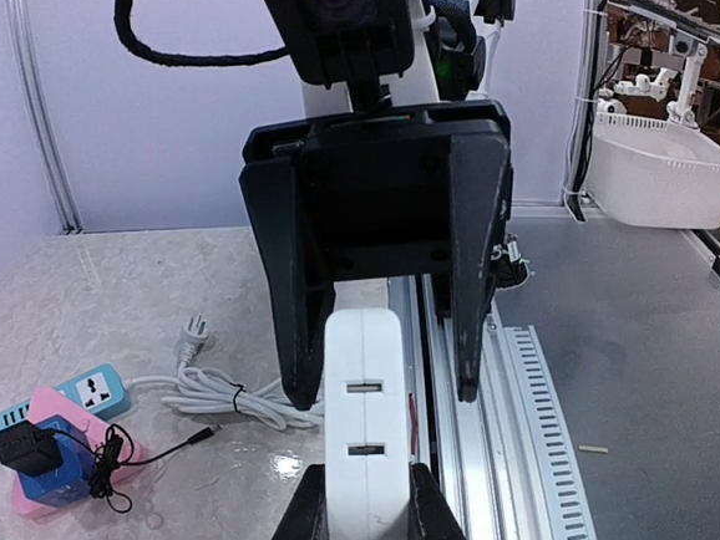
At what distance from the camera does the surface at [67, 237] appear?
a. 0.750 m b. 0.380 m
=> a
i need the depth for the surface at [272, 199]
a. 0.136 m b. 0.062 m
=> a
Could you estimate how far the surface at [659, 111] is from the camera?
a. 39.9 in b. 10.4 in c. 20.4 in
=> a
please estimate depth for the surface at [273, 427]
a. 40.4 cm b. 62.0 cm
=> a
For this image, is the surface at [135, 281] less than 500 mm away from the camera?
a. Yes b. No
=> b
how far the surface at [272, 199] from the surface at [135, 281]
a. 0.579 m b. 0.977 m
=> a
